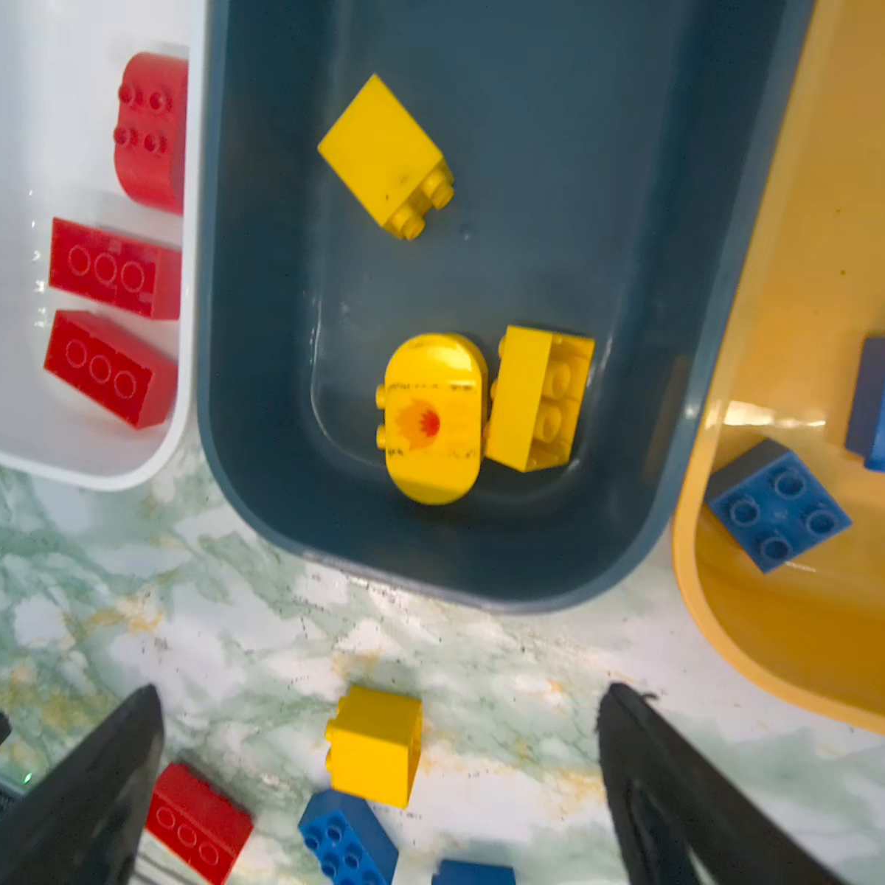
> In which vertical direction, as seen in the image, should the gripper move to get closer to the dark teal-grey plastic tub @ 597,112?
up
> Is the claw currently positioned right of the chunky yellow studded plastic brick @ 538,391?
No.
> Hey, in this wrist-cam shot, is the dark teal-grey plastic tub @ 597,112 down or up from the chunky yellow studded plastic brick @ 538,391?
up
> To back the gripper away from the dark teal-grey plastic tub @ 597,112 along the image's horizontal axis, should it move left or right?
left
